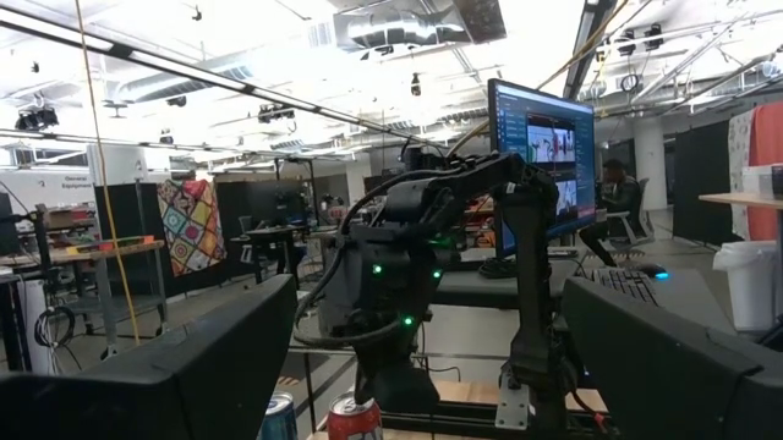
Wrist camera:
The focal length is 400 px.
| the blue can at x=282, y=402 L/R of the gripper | Left |
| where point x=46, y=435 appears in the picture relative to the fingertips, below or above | Below |
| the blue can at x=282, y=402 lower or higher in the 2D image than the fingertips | Lower |
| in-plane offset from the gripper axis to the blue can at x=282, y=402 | 147mm left / 309mm down |
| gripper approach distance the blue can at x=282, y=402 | 275mm |
